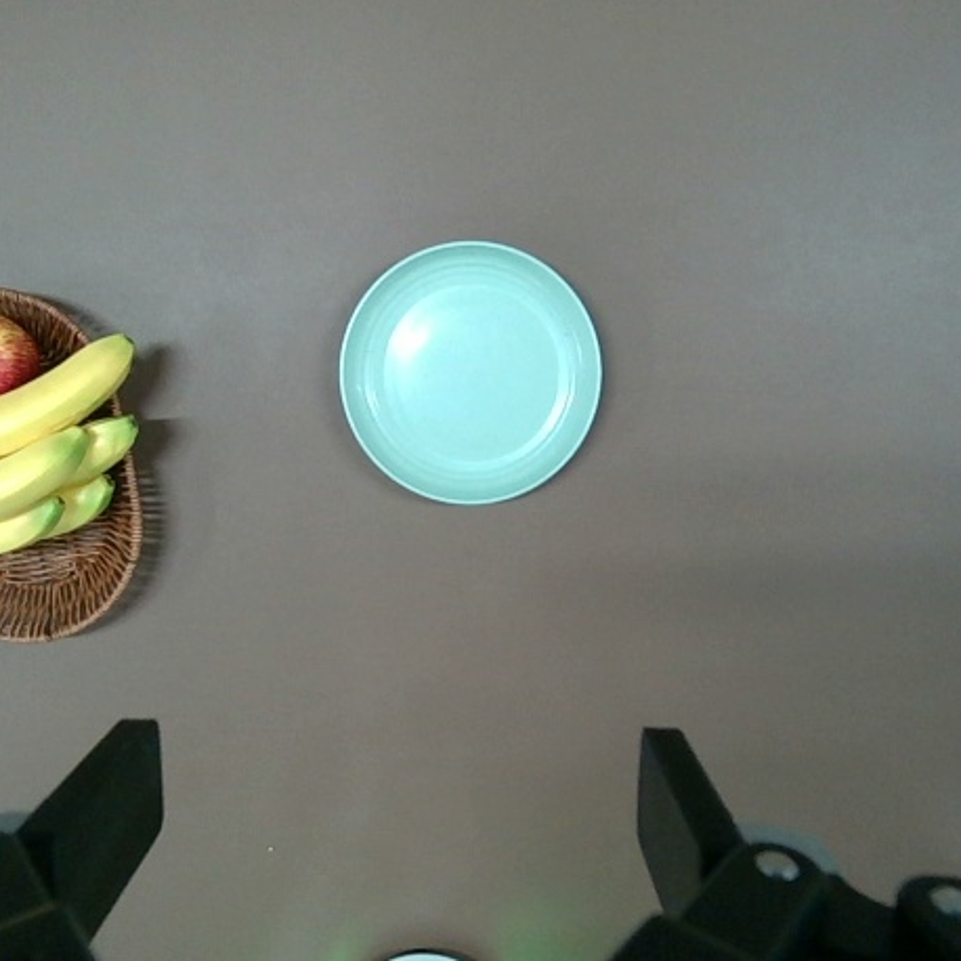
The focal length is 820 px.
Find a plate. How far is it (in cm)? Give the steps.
Location: (473, 351)
Opposite edges: (340, 372), (601, 372)
Apparent size = 601 - 340 = 261 px
Physical size: about 19.8 cm
Distance from the camera = focal length * physical size / apparent size = 820 * 19.8 / 261 = 62.2 cm
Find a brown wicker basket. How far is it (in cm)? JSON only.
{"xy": [43, 592], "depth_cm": 66.2}
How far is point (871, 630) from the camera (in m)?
0.663
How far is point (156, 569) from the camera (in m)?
0.669
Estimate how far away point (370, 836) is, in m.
0.695
